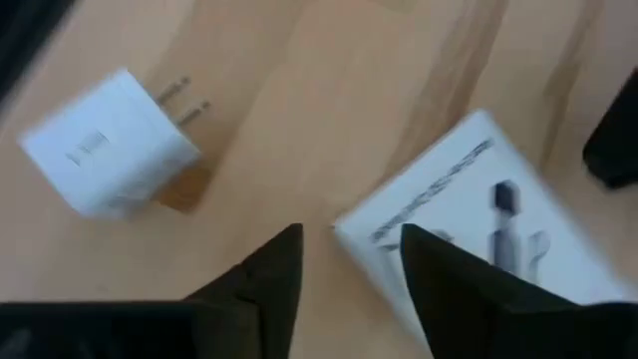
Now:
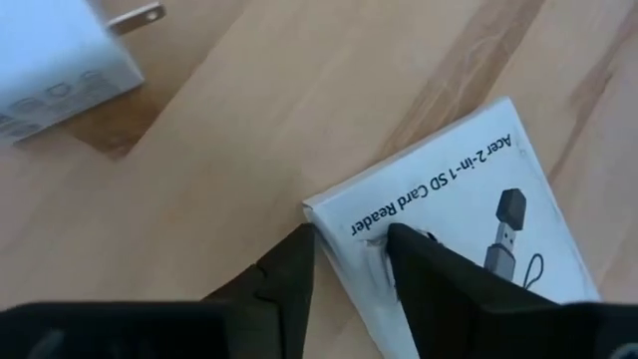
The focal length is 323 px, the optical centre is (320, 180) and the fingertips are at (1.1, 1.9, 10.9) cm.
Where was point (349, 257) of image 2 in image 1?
[372, 262]
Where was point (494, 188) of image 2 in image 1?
[486, 184]
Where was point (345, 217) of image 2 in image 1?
[364, 230]
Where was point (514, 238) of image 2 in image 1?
[515, 222]
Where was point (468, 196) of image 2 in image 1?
[464, 195]
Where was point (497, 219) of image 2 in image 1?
[493, 210]
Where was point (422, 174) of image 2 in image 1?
[421, 184]
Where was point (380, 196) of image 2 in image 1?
[390, 208]
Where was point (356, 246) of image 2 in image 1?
[377, 252]
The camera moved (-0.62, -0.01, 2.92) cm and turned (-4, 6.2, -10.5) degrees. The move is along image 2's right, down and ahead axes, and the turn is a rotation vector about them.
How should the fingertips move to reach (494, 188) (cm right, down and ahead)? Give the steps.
Match in image 1: (486, 184)
Lens distortion: small
Corrected for the turn = (486, 184) rotated by (4, -6.2, 10.5) degrees = (443, 188)
Parallax in x = 443 - 494 = -51 px
Pixels from centre = 443 - 320 = 123 px
Depth = (focal length * move right - pixels from centre * move ahead) / parallax = (323 * (-0.62) - 123 * 2.92) / (-51) = (-200.26 - 359.16) / (-51) = -559.42 / (-51) = 11.0 cm
Right of the camera = (x - centre x) * depth / focal length = (494 - 320) * 11.0 / 323 = 5.9 cm
Down from the camera = (y - centre y) * depth / focal length = (188 - 180) * 11.0 / 323 = 0.3 cm
From the fingertips = (right, down, depth) - fingertips = (5.9, 0.3, 11.0) - (1.1, 1.9, 10.9) = (4.8, -1.6, 0.1) cm
Is that point where the fingertips would close? maybe
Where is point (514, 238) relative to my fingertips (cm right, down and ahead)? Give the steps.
Match in image 1: (515, 222)
Lens distortion: small
Corrected for the turn = (515, 222) rotated by (4, -6.2, 10.5) degrees = (461, 227)
Parallax in x = 461 - 514 = -53 px
Pixels from centre = 461 - 320 = 141 px
Depth = (focal length * move right - pixels from centre * move ahead) / parallax = (323 * (-0.62) - 141 * 2.92) / (-53) = (-200.26 - 411.72) / (-53) = -611.98 / (-53) = 11.5 cm
Right of the camera = (x - centre x) * depth / focal length = (514 - 320) * 11.5 / 323 = 6.9 cm
Down from the camera = (y - centre y) * depth / focal length = (238 - 180) * 11.5 / 323 = 2.1 cm
From the fingertips = (right, down, depth) - fingertips = (6.9, 2.1, 11.5) - (1.1, 1.9, 10.9) = (5.8, 0.2, 0.6) cm
Is that point where the fingertips would close? no
